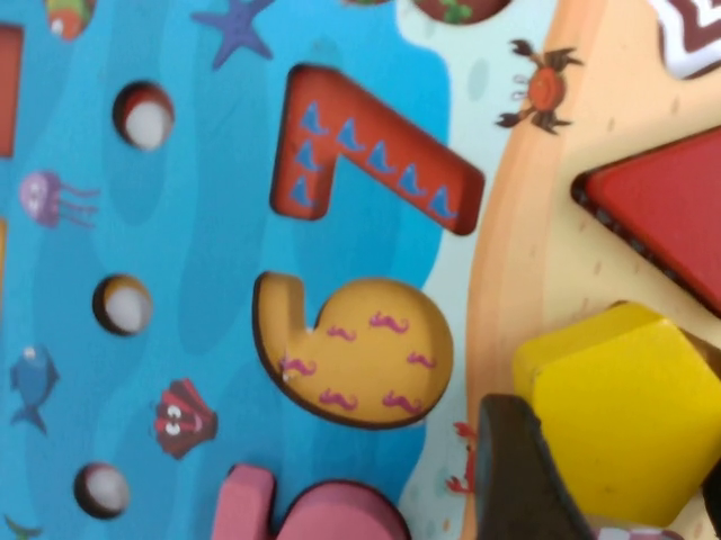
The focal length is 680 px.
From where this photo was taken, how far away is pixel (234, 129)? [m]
Maybe 0.136 metres.
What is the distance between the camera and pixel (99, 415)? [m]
Roughly 0.148 metres.
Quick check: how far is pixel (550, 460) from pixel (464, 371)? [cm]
Looks like 4.6 centimetres.
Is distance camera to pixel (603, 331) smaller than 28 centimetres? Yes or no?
Yes
